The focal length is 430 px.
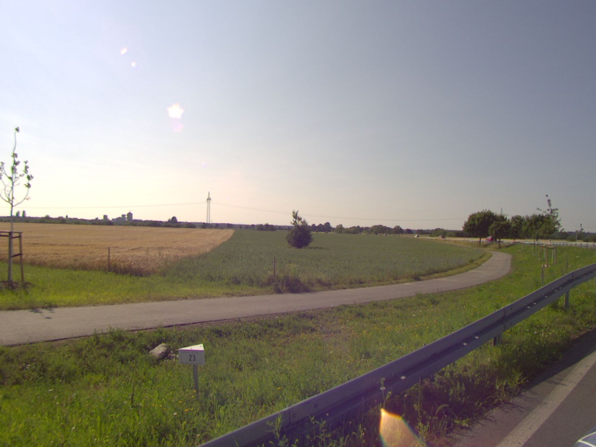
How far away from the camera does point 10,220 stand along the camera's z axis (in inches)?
503

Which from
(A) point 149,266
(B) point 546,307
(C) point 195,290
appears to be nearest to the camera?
(B) point 546,307

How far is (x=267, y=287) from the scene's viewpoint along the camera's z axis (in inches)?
650

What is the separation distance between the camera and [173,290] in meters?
13.5

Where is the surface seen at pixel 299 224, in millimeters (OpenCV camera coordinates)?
(252, 208, 77086)

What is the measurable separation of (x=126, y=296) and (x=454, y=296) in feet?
38.7

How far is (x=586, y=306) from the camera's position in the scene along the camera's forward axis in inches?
350

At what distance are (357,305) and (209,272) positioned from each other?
24.6 feet

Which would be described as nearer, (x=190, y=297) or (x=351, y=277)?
(x=190, y=297)

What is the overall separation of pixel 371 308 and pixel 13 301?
9601 mm

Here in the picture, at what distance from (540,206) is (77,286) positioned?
129 ft

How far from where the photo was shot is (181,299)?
12.3 m

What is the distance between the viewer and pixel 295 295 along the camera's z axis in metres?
15.0

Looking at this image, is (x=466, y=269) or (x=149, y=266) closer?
(x=149, y=266)

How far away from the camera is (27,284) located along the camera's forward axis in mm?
12761

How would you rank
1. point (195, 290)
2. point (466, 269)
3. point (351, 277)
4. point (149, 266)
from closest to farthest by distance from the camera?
point (195, 290), point (149, 266), point (351, 277), point (466, 269)

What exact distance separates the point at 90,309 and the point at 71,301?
1.02m

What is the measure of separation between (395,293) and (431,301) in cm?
219

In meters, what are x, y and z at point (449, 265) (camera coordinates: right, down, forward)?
(12.91, 3.52, 38.15)

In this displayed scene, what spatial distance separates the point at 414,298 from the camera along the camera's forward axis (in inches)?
617

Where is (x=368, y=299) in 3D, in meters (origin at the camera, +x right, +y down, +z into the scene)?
(2.38, 2.52, 14.91)

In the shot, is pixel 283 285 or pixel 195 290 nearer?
pixel 195 290

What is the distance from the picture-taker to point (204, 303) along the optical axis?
11616 millimetres
